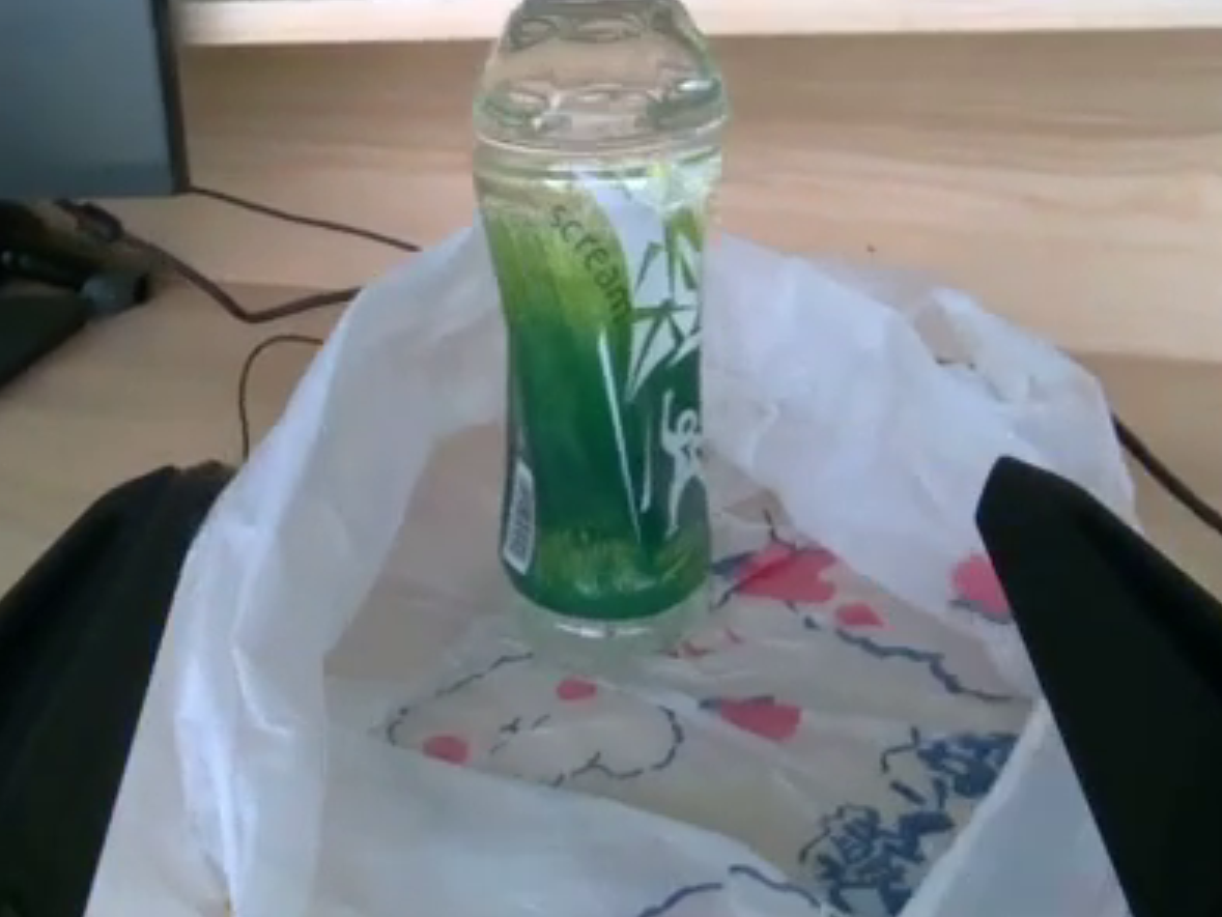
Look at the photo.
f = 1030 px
A gripper closing on the green label at 604,321 needs an opening of about 0.05 m.
The photo places the open white plastic shopping bag at 834,819 at a depth of 0.27 m.
Along the camera's viewing axis, the green label at 604,321 is 0.26 m out.
